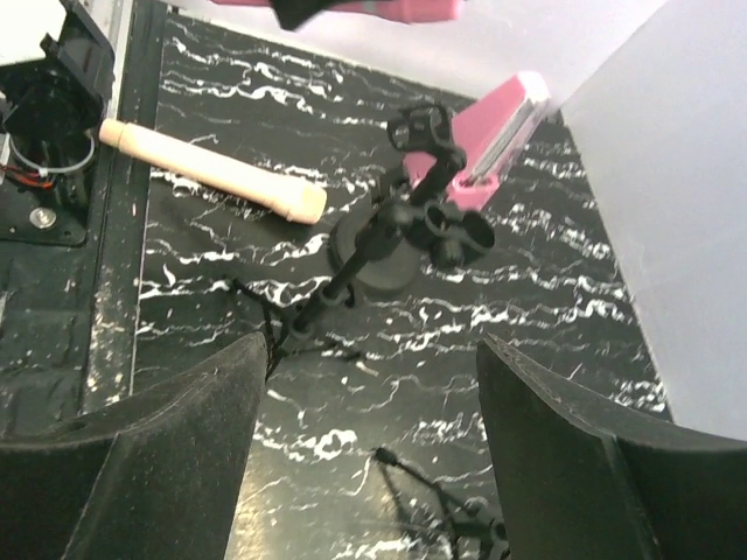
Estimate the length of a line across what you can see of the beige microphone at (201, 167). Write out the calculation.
Physical span: about 23.5 cm
Edge pixels: (99, 134), (323, 208)
Span in pixels = sqrt((323 - 99)^2 + (208 - 134)^2) = 236 px
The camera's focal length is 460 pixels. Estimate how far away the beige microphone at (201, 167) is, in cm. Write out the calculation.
Distance from the camera = focal length * physical span / span in pixels = 460 * 23.5 / 236 = 45.8 cm
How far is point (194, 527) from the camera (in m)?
0.092
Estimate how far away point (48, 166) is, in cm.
41.7
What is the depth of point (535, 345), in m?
0.602
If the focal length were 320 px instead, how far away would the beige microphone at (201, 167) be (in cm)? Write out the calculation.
Distance from the camera = focal length * physical span / span in pixels = 320 * 23.5 / 236 = 31.9 cm
